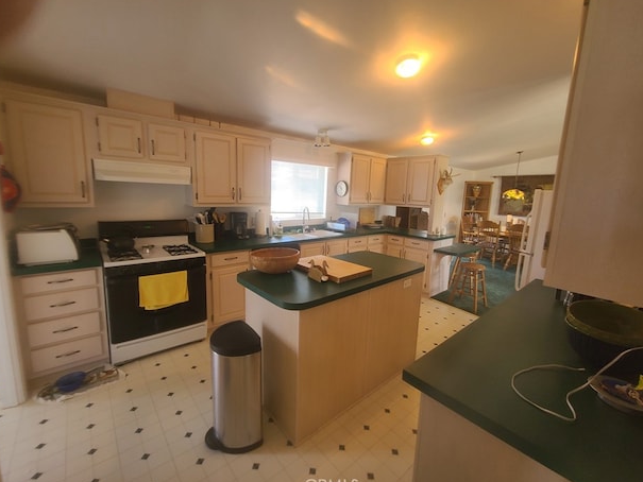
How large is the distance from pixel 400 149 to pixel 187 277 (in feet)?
13.4

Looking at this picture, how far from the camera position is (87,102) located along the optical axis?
250 cm

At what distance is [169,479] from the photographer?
1.47 metres

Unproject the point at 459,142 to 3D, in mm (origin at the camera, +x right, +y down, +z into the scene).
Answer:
(2447, -1738, 4672)

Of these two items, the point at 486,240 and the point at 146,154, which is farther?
the point at 486,240

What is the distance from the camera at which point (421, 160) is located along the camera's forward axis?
4.21 metres

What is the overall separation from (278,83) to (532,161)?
24.0 feet

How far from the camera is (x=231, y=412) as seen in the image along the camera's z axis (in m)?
1.60

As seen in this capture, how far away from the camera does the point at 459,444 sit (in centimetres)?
91

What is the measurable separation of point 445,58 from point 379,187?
8.82 feet

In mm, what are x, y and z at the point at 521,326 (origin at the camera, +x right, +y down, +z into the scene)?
(1042, 444, 1373)

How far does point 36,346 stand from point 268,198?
2.40m

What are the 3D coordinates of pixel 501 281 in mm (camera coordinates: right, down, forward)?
(3429, 776, 5032)

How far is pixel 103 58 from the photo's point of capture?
194cm

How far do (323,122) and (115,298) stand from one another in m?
2.83

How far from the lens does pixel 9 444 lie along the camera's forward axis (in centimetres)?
165

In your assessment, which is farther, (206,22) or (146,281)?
(146,281)

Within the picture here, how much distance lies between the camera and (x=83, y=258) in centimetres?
231

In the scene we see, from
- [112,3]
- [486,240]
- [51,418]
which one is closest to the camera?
[112,3]

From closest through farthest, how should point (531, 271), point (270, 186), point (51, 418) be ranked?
point (51, 418) → point (531, 271) → point (270, 186)

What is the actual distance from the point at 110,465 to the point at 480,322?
2196 millimetres

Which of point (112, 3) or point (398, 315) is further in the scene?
point (398, 315)

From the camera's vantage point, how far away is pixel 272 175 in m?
3.88
